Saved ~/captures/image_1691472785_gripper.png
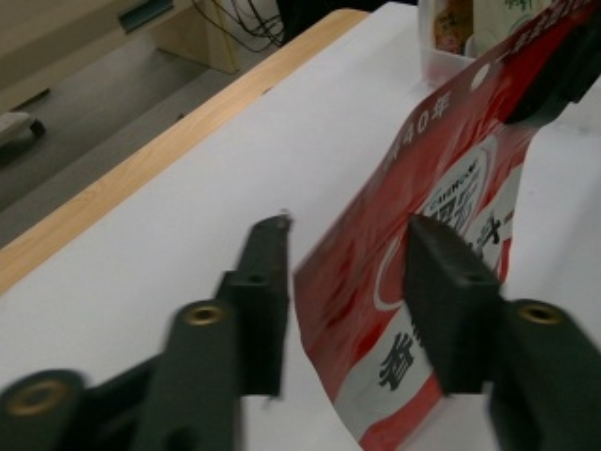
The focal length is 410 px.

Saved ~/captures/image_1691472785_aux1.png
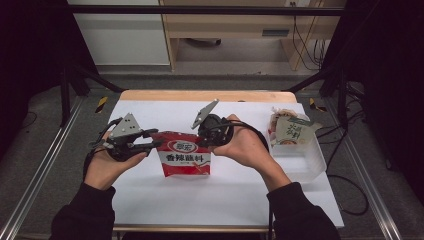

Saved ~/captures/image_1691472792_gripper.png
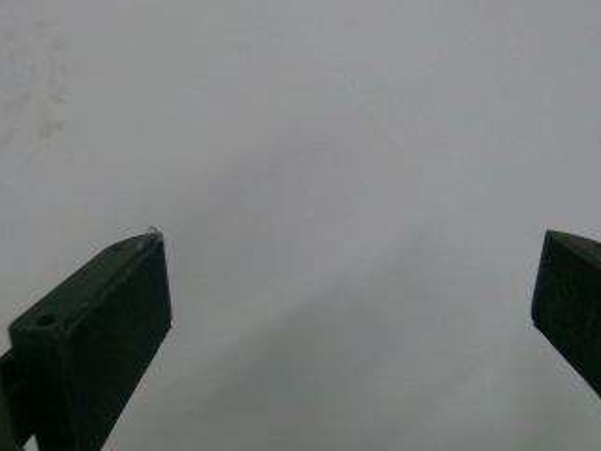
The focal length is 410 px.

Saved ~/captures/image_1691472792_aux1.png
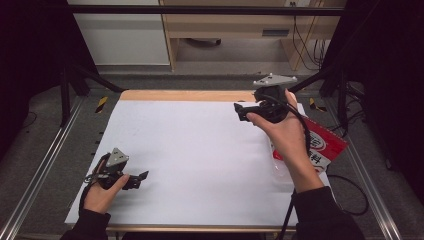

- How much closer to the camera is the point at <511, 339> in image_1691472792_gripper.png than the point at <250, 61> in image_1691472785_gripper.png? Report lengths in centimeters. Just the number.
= 162.1
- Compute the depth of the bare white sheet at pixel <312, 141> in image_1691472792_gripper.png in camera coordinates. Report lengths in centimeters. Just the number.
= 18.1
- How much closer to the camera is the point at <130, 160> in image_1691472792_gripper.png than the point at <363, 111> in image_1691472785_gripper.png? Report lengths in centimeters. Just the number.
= 27.7
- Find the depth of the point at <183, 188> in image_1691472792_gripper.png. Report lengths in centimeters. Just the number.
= 17.2
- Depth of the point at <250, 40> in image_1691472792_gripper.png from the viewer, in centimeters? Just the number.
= 22.2
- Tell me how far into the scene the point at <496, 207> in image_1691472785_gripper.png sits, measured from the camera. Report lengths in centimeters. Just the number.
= 18.3
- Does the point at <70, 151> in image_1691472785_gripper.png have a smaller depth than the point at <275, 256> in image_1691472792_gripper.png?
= no
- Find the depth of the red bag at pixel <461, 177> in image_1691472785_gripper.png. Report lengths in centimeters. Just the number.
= 15.3
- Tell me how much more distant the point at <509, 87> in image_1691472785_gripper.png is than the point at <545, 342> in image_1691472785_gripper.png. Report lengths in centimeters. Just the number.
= 8.0
